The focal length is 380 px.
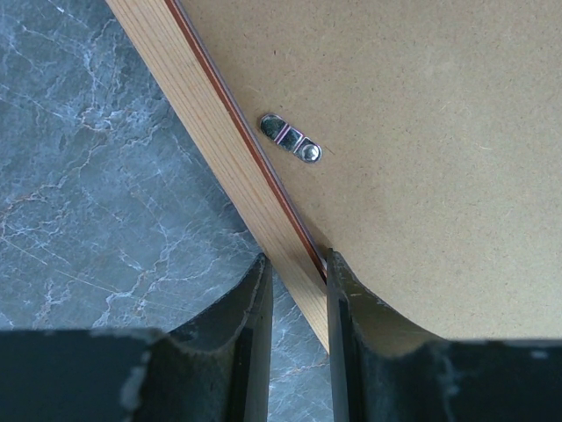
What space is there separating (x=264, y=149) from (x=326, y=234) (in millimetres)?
44

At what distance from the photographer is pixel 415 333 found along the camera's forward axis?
67 mm

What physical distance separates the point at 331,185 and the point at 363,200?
0.014m

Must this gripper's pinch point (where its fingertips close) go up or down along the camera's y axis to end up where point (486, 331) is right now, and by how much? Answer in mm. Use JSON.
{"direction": "down", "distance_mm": 40}

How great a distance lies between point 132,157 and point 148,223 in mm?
27

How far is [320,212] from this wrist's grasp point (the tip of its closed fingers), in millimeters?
20

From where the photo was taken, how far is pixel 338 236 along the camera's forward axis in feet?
0.515

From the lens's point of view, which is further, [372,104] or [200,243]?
[200,243]

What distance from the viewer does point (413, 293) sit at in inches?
6.68

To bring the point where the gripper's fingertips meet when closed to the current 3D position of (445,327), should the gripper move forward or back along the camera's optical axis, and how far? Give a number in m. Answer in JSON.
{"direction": "forward", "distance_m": 0.029}

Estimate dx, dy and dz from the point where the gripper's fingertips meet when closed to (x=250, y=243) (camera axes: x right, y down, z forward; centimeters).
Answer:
(-2.0, -0.5, 1.0)

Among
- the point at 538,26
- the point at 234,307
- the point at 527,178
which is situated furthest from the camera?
the point at 527,178

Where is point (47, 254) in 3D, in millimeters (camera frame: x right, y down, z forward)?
(-95, 18, 161)

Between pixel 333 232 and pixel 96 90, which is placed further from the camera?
pixel 333 232

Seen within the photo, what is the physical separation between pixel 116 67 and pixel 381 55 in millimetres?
88

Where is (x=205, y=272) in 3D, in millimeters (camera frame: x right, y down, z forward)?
(-32, 26, 165)

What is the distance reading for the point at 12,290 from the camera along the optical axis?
170 millimetres

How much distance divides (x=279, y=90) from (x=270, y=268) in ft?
0.206

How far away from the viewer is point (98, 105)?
0.443 ft

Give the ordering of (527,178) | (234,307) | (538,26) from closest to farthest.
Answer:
(234,307) → (538,26) → (527,178)

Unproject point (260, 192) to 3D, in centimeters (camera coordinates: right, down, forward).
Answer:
(-0.7, -0.7, 13.4)

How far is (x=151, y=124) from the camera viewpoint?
138mm

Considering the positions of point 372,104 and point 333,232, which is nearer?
point 372,104

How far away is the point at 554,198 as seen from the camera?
151 millimetres

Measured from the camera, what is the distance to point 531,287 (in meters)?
0.169

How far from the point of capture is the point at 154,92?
0.133 metres

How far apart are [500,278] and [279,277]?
102 mm
